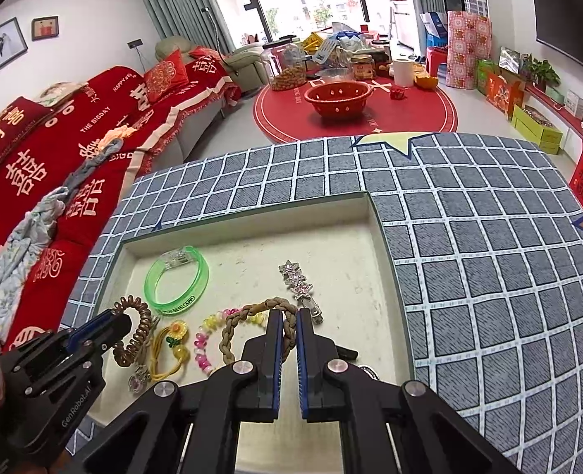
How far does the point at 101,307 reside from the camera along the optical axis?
8.49 inches

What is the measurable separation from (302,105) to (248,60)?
1.66 metres

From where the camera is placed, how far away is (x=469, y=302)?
16.1 centimetres

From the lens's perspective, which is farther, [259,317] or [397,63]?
[397,63]

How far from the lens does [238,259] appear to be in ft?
0.79

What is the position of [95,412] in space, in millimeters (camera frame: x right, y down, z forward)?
(-206, 179, 157)

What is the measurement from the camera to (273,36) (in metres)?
3.39

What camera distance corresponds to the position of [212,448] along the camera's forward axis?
0.04 metres

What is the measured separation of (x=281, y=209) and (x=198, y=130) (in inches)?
62.18

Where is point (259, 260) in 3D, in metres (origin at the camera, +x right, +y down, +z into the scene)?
(-0.030, 0.022, 0.234)

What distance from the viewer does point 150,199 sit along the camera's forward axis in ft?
1.25

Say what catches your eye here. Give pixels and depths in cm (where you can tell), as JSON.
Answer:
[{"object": "tan braided bracelet", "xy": [247, 311]}, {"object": "yellow flower tie", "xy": [172, 343]}, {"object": "silver star hair clip", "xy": [298, 283], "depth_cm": 20.1}, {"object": "shallow cream tray", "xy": [249, 215], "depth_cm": 23.6}, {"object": "green bangle", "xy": [178, 279]}]

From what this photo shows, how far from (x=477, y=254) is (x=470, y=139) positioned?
21.0 centimetres

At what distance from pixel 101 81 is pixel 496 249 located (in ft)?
7.53

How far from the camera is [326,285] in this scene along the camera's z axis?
20.3 cm

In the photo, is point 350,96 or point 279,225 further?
point 350,96

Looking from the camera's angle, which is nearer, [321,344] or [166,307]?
[321,344]

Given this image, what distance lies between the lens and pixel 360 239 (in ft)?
0.73
